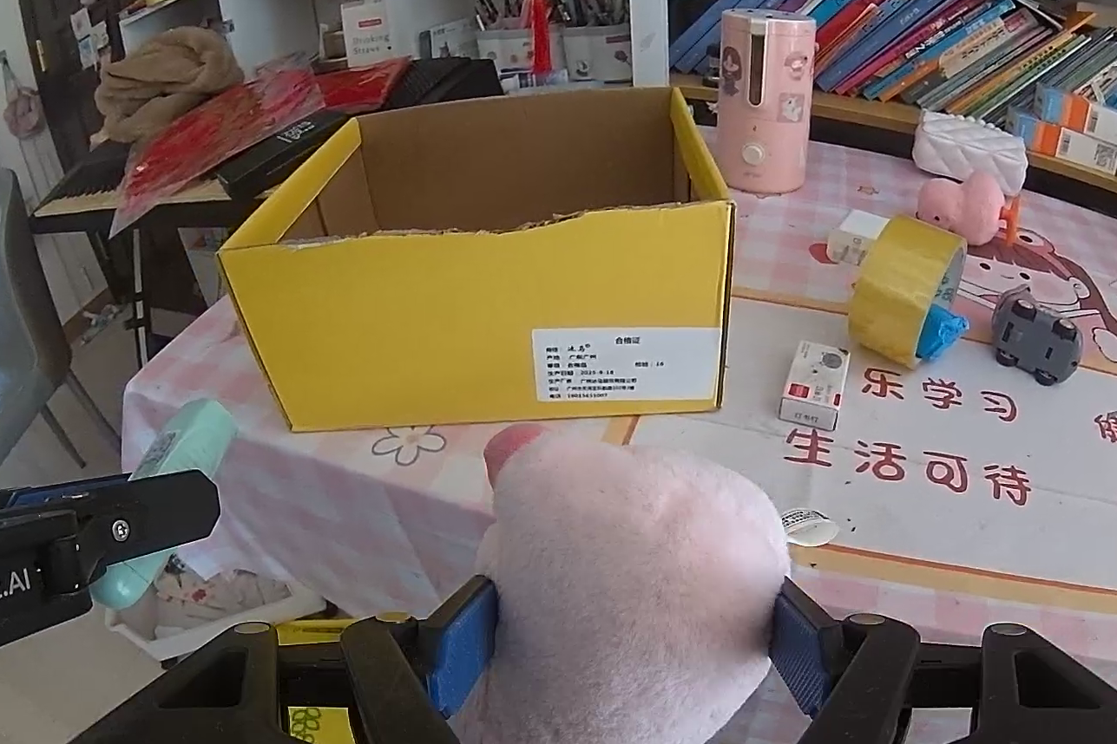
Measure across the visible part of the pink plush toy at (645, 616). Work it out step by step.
Real size ≈ 5.4 cm
Opposite edges: (500, 601), (770, 629)
Size in the image = sqrt((770 - 500)^2 + (629 - 601)^2) = 271 px
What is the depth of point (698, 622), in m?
0.116
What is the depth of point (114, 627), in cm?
84.7
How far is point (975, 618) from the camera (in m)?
0.242
